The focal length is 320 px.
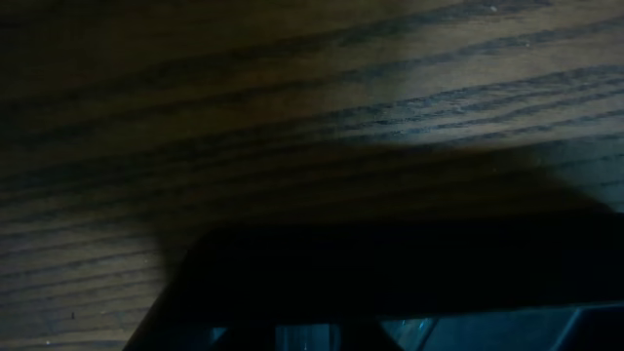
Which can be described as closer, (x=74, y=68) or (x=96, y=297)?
(x=74, y=68)

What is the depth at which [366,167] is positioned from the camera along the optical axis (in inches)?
3.89

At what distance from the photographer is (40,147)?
8.7 centimetres

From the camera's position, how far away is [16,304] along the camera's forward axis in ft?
0.374

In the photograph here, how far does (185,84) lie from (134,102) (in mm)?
15

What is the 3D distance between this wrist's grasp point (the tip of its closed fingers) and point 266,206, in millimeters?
30

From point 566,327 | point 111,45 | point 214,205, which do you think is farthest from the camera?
point 566,327

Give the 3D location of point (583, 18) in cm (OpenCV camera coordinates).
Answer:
(7.5, -4.3, 8.5)

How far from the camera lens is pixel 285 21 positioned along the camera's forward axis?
78 mm

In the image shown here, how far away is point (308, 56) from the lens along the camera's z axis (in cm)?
8.2

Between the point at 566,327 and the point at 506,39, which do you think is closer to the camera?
the point at 506,39

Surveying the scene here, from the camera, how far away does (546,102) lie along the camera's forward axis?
0.310 feet

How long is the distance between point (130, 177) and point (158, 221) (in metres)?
0.017

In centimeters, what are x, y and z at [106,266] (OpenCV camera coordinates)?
(-6.9, 3.1, 10.9)

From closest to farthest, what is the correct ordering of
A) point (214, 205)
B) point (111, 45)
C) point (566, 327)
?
point (111, 45) < point (214, 205) < point (566, 327)

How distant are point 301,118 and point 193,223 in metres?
0.050

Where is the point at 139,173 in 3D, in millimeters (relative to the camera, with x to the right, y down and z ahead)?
(-49, -1, 93)

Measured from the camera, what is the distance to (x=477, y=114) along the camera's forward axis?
9.4cm

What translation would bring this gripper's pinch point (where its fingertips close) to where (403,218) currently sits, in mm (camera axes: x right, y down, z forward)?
(34, -21, 13)

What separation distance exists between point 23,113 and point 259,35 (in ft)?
0.216

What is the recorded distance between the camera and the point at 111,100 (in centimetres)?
8.3

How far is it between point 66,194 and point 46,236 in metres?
0.019

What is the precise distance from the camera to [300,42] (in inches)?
3.17

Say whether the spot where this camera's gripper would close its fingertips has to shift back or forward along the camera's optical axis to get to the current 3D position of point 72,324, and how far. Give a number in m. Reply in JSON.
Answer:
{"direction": "forward", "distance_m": 0.024}

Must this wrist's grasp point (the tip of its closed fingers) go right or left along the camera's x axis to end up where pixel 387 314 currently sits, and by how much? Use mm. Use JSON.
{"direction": "right", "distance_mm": 17}

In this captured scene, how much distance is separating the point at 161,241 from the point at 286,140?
0.055 meters

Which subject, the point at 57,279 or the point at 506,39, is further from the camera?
the point at 57,279
